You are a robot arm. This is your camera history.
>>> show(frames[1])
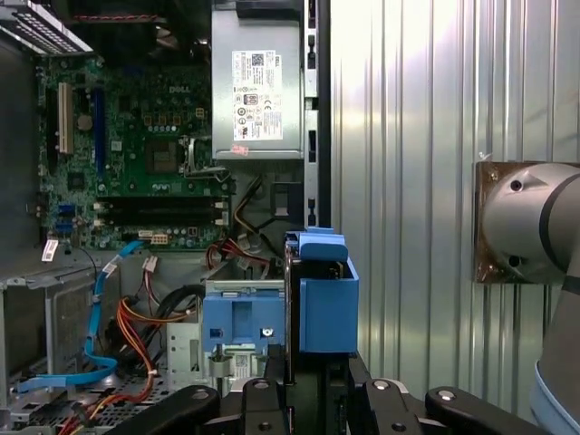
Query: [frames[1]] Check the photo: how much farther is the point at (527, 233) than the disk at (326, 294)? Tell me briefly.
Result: My estimate is 26.7cm.
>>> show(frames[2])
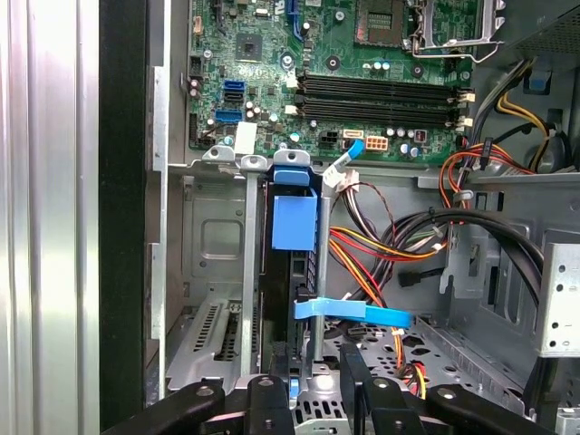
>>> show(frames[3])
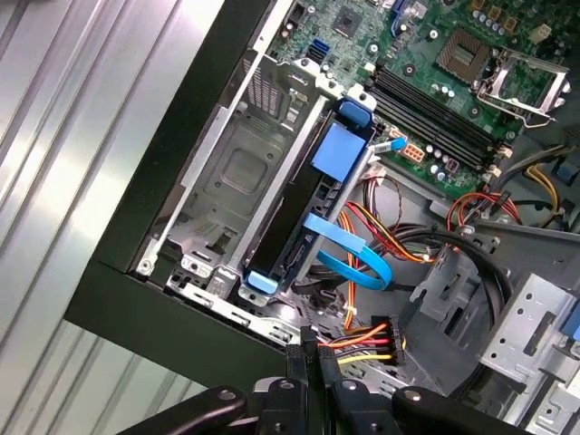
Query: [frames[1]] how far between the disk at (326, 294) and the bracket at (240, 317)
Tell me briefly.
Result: Roughly 19.7cm in a straight line.
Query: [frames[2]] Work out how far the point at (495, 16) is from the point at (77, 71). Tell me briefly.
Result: Around 35.1cm.
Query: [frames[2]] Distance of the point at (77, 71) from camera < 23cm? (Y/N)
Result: N
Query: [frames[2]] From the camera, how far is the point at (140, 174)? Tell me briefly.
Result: About 14.9cm from the camera.
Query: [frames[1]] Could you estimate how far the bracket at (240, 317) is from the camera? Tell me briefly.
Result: About 30.4cm.
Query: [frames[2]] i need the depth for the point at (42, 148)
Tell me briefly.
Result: Roughly 30.8cm from the viewpoint.
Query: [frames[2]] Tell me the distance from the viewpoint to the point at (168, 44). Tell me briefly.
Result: Close to 15.1cm.
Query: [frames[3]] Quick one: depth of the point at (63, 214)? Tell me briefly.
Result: The camera is 33.7cm from the point at (63, 214).
